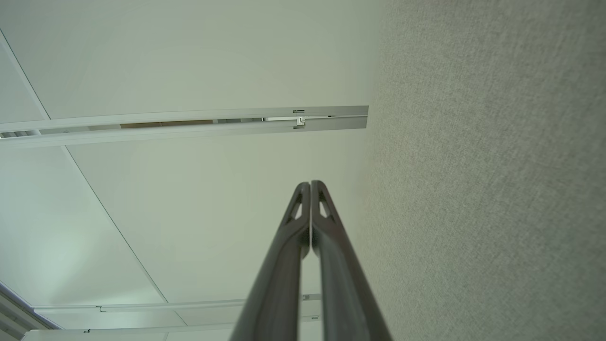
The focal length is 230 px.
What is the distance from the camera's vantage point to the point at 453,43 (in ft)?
0.59

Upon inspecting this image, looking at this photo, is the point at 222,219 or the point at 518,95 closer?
the point at 518,95

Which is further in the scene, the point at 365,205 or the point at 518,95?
the point at 365,205

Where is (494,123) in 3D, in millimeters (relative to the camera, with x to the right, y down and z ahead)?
(123, -29, 147)

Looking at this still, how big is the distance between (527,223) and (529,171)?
0.098 feet

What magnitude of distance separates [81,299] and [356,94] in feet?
5.53

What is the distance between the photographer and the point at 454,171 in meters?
0.18

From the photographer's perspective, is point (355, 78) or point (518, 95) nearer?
point (518, 95)

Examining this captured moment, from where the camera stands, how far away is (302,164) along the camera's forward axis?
0.82 metres

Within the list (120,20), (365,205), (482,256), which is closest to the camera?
(482,256)

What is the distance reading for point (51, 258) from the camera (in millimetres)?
984

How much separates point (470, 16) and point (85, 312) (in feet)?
6.37

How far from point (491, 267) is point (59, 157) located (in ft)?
3.57

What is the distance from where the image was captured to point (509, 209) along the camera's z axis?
13.9cm

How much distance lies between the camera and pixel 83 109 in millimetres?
665

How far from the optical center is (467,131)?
6.65 inches

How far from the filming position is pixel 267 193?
876 mm

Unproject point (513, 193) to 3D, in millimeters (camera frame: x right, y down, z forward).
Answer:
(127, 15, 136)

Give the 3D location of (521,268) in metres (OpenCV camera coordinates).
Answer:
(0.130, 0.060, 0.133)

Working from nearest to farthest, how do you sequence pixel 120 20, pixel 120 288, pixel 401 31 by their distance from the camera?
1. pixel 401 31
2. pixel 120 20
3. pixel 120 288

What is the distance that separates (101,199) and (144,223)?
17.1 cm

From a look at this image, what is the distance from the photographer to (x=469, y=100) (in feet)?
0.55

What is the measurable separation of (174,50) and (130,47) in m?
0.11
